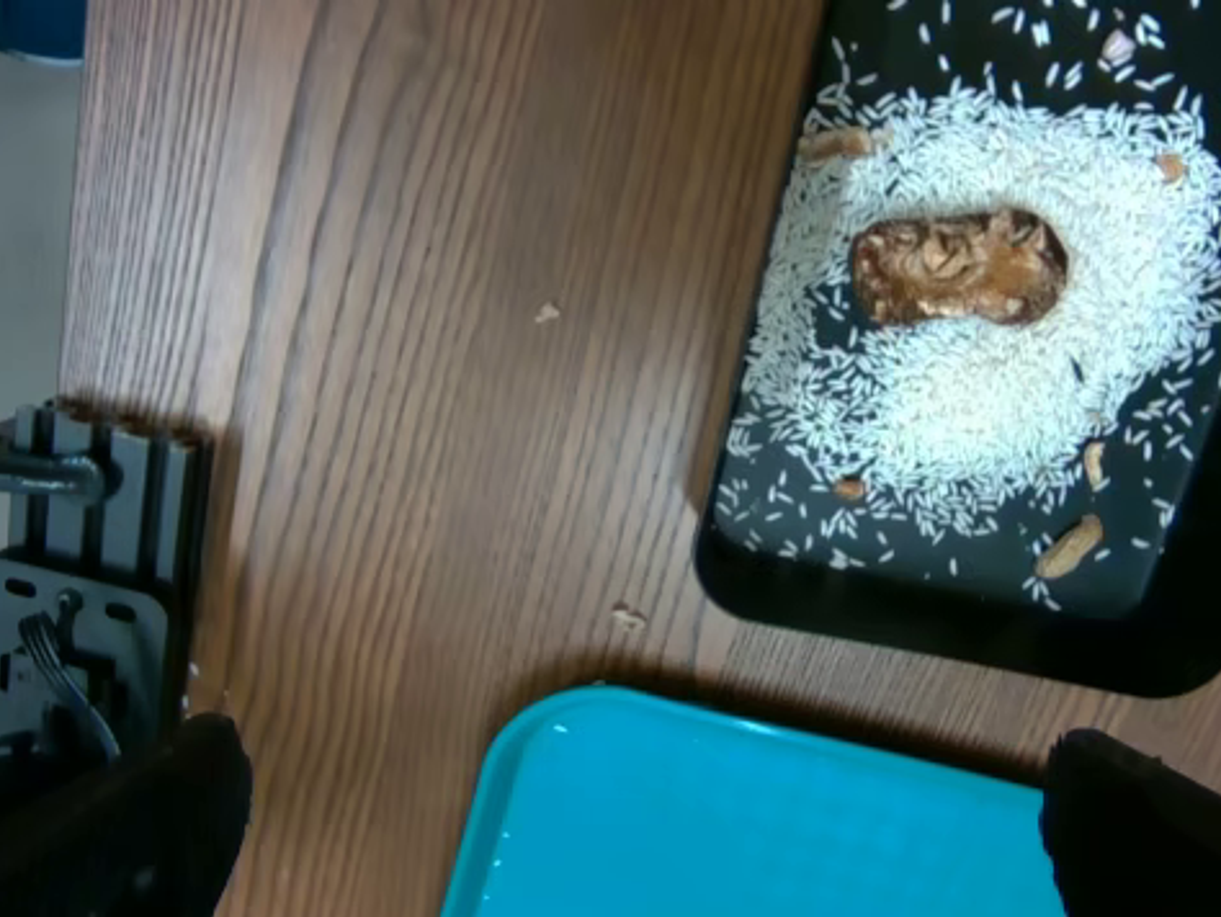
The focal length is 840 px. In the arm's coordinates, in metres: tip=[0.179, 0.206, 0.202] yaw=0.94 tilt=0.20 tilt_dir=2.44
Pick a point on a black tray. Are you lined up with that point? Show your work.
Black tray: at (1142, 634)
Going straight down, the gripper lands at: (639, 409)
Error right in the picture: about 0.187 m
Error up in the picture: about -0.079 m
Picture right, in the arm's axes = (cos(yaw), sin(yaw)) = (cos(0.94), sin(0.94)) = (0.590, 0.808)
Picture up, in the arm's axes = (-sin(yaw), cos(yaw)) = (-0.808, 0.590)
Move = error right * picture right + error up * picture up = 0.187 * (0.590, 0.808) + (-0.079) * (-0.808, 0.590) = (0.174, 0.104) m
Goal = tip + move = (0.179, 0.206) + (0.174, 0.104) = (0.353, 0.310) m
Distance to move = sqrt(0.174^2 + 0.104^2) = 0.203 m
Lined up (within 0.02 m)? 0.203 >= 0.02, so no
